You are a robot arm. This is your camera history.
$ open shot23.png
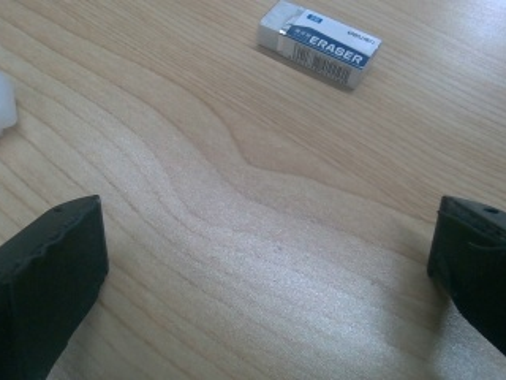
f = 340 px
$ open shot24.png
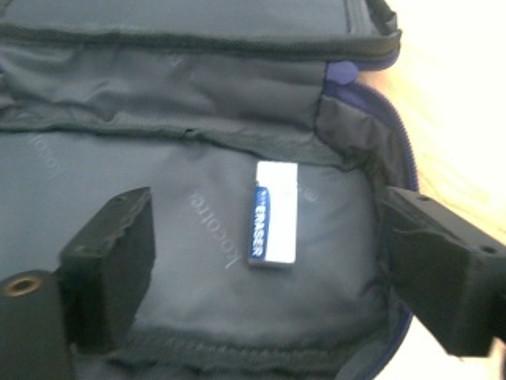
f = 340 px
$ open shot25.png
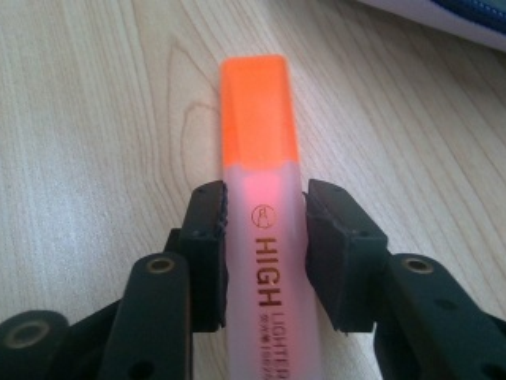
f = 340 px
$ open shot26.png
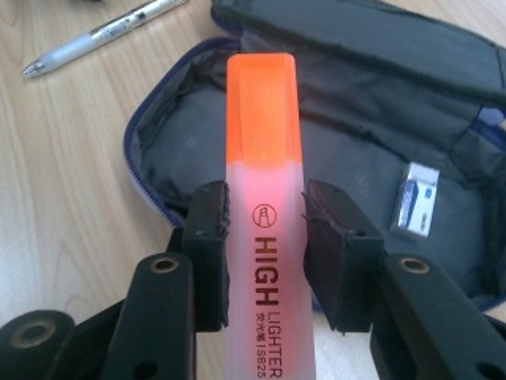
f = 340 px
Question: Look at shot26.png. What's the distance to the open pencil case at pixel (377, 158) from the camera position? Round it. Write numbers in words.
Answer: Twenty-two centimetres

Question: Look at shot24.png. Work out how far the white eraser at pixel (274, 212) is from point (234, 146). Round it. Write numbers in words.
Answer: Four centimetres

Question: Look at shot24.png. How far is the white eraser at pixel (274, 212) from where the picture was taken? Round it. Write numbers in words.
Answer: Fourteen centimetres

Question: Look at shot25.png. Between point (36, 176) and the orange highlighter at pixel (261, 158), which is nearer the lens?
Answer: The orange highlighter at pixel (261, 158)

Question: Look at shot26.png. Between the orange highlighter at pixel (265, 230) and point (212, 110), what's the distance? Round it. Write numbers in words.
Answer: Fifteen centimetres

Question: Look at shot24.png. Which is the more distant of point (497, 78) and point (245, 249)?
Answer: Point (497, 78)

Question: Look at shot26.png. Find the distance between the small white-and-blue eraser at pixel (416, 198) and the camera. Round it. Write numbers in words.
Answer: Twenty centimetres

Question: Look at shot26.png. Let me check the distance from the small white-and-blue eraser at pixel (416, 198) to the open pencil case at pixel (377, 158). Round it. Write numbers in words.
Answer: Four centimetres

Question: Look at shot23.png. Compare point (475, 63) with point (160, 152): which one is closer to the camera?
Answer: Point (160, 152)

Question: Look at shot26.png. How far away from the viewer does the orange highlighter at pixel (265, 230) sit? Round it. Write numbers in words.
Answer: Nine centimetres

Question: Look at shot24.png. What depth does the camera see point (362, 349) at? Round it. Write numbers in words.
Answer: Eleven centimetres

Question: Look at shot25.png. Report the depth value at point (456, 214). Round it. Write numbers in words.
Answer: Eleven centimetres

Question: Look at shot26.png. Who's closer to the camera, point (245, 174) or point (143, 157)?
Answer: Point (245, 174)

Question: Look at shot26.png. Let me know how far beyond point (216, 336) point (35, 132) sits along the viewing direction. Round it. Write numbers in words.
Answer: Four centimetres

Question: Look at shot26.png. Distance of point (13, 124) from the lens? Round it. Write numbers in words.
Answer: Twenty-two centimetres

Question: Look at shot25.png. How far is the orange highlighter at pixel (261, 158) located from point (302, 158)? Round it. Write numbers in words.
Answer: Three centimetres

